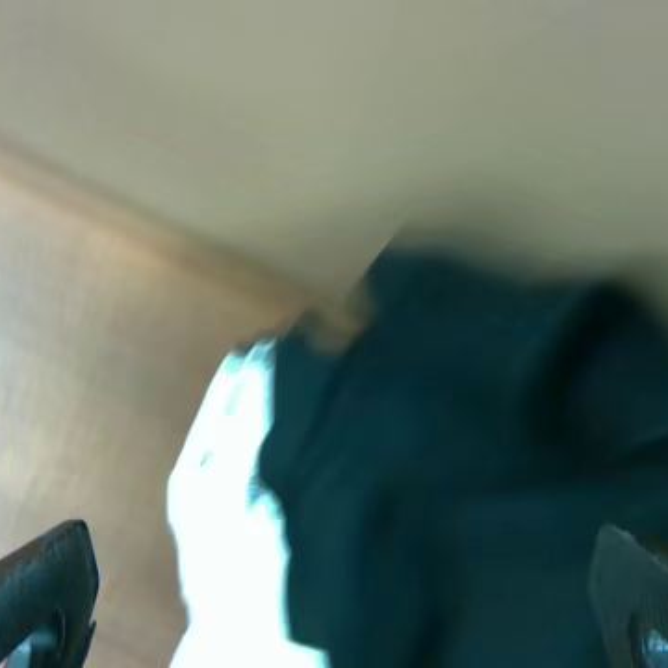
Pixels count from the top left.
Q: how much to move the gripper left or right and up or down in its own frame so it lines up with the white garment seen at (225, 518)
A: 6.1 cm to the left / 11.8 cm down
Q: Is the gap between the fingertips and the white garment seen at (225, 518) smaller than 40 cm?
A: Yes
